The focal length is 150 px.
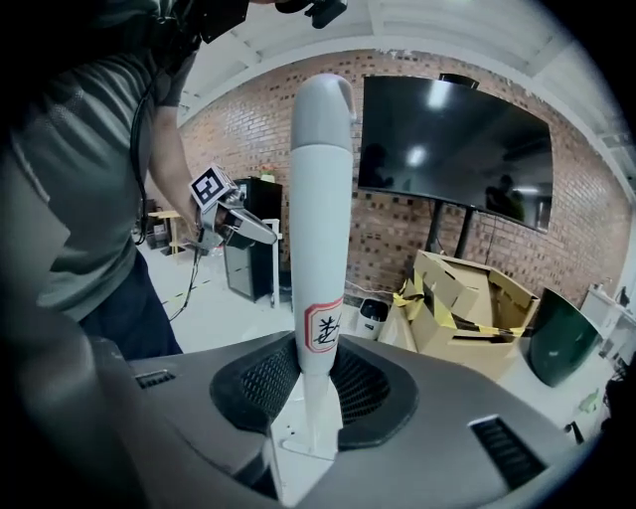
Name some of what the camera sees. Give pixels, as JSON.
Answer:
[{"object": "white broom handle", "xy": [320, 229]}]

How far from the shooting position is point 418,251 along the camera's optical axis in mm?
529

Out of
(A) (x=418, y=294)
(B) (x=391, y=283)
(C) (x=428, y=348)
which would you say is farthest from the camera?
(B) (x=391, y=283)

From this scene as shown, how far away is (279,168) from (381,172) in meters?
1.028

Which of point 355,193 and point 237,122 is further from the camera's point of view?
point 237,122

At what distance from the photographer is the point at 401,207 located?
3.461 feet

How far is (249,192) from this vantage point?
1048 mm

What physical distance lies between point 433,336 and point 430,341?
0.020 meters

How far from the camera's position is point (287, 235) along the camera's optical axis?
4.956 ft

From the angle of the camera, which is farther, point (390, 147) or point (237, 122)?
point (237, 122)

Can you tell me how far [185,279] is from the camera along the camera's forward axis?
1.467m

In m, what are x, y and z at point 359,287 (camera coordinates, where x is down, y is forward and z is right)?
(0.352, 1.381, 0.399)

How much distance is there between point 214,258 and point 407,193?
2.267m

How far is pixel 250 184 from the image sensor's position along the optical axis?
1032mm

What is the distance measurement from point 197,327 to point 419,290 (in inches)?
59.76

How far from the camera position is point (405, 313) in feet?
1.679

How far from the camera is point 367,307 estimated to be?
1.170 meters

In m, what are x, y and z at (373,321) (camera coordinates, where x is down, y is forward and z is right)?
(0.482, 0.935, 0.380)
